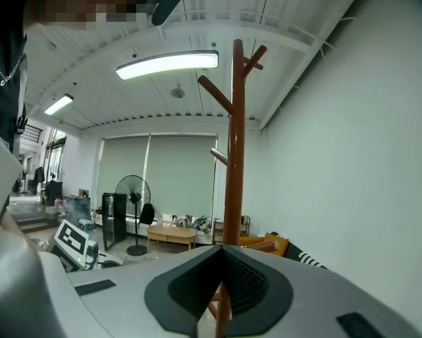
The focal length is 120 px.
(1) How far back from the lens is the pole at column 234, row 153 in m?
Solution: The pole at column 234, row 153 sits about 0.22m away.
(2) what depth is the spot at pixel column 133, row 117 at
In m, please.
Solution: The spot at pixel column 133, row 117 sits about 2.69m away.
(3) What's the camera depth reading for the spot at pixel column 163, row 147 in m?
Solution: Maybe 2.84m.
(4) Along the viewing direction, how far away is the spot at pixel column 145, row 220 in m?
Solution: Roughly 2.46m.
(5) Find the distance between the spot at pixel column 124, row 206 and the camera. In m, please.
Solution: 2.20m or so.
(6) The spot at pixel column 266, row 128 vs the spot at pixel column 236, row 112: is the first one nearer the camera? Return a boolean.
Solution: false
